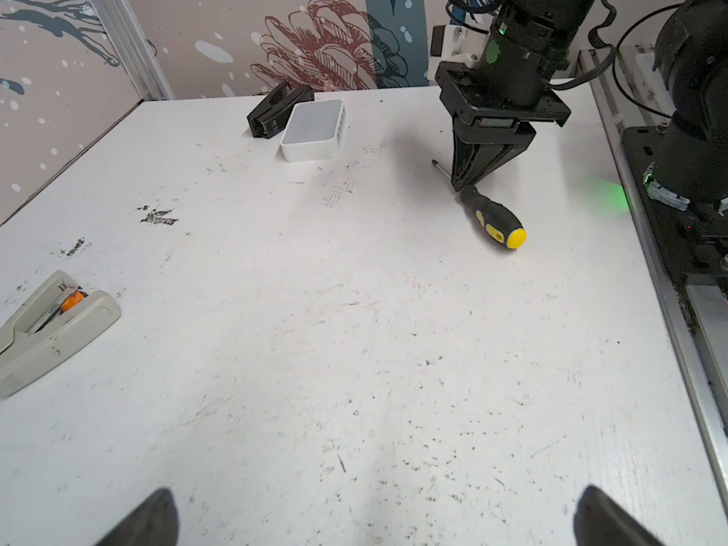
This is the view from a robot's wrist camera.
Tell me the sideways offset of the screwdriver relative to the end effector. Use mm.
right: 107 mm
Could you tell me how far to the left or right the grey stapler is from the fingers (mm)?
left: 258 mm
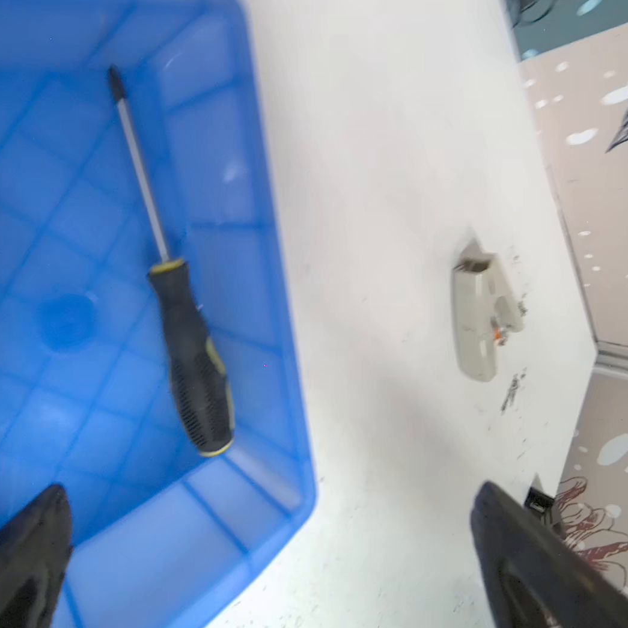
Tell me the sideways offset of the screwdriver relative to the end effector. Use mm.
left: 29 mm
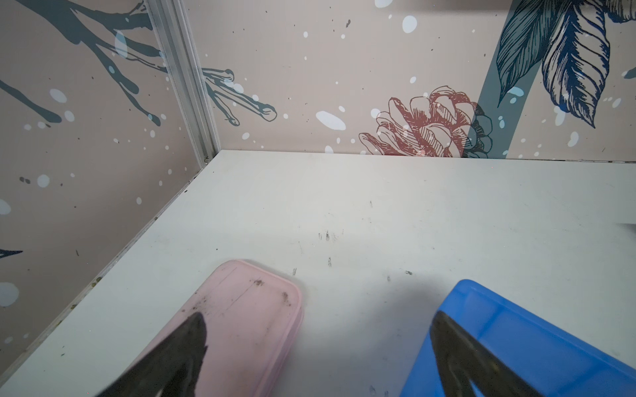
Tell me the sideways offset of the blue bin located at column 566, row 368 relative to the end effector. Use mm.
right: 155 mm
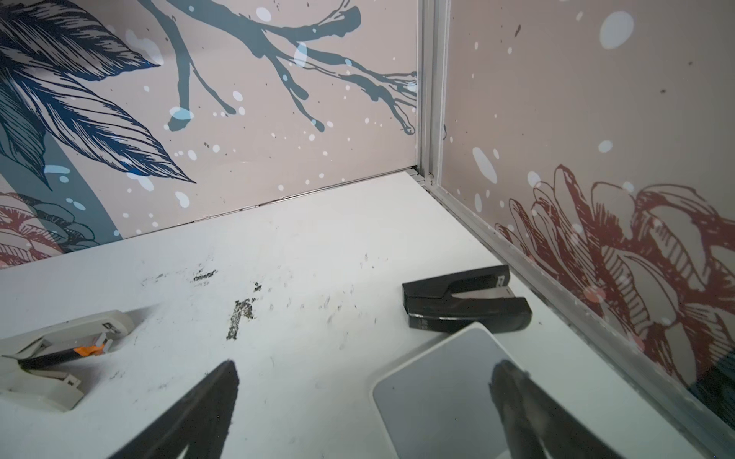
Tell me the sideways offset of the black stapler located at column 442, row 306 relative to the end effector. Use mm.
right: 66 mm
